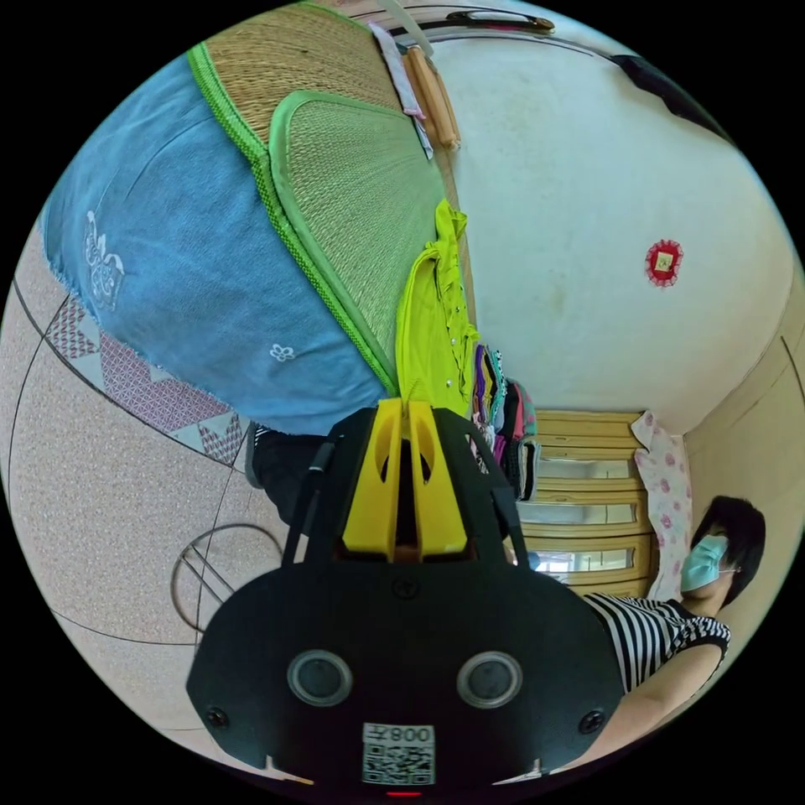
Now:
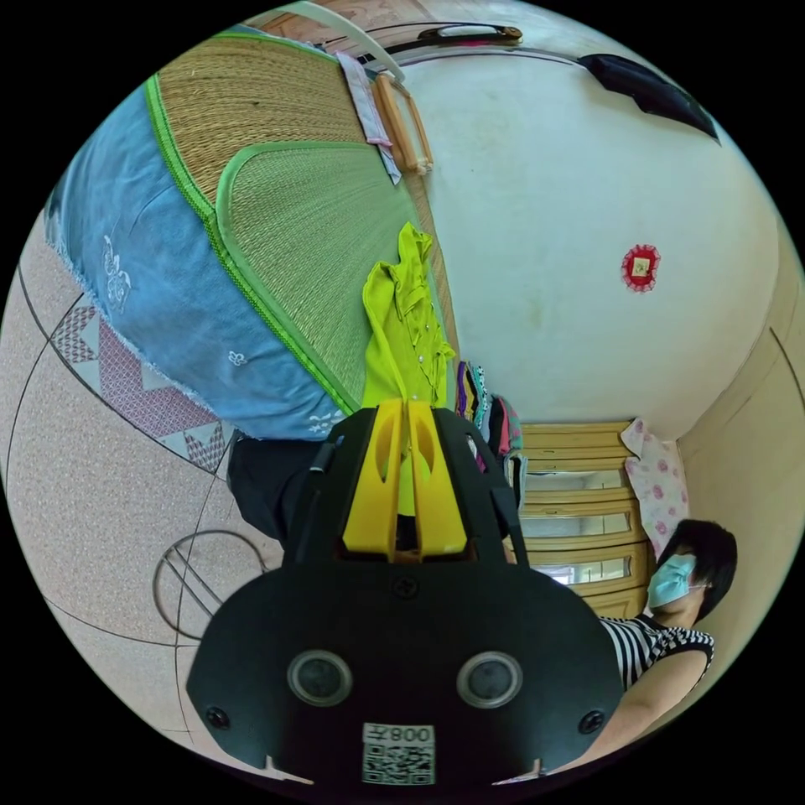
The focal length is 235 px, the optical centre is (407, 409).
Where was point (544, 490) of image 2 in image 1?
[555, 477]
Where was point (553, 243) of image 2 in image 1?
[580, 230]
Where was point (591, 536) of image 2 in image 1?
[593, 525]
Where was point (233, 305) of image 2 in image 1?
[286, 284]
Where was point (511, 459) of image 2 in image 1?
[524, 446]
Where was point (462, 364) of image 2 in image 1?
[480, 348]
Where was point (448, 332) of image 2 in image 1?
[470, 315]
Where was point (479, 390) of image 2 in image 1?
[497, 375]
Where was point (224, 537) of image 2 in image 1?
[243, 530]
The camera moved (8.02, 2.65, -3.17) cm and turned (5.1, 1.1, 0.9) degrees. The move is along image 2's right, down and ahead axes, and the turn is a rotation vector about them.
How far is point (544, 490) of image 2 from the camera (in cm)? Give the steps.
In image 1: (555, 477)
Lens distortion: too large to triangulate
Depth by eye ≈ 180.6 cm
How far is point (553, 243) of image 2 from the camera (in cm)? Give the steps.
In image 1: (580, 230)
Lens distortion: too large to triangulate
Depth by eye ≈ 89.9 cm
